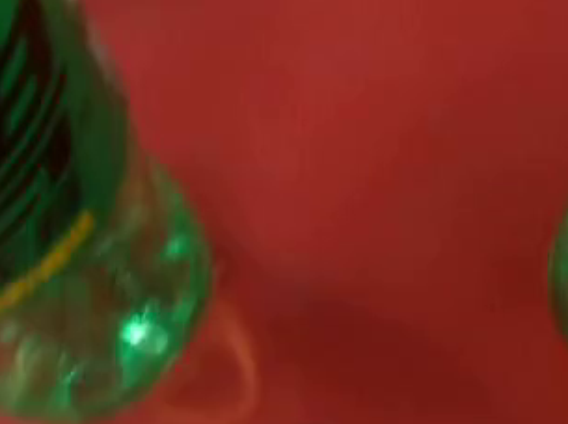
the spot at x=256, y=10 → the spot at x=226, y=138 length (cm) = 3
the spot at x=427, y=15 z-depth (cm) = 28
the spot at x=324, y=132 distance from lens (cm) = 27
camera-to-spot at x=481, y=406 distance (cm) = 24
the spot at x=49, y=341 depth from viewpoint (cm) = 19
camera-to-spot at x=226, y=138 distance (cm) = 27
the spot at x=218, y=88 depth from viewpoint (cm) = 27
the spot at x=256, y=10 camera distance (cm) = 28
